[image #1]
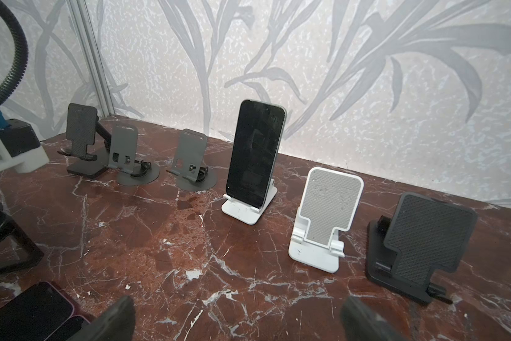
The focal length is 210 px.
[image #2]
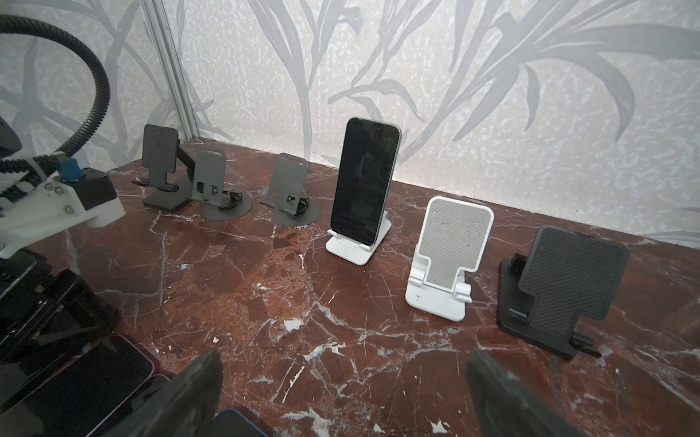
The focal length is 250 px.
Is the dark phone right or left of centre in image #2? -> Left
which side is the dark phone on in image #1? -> Left
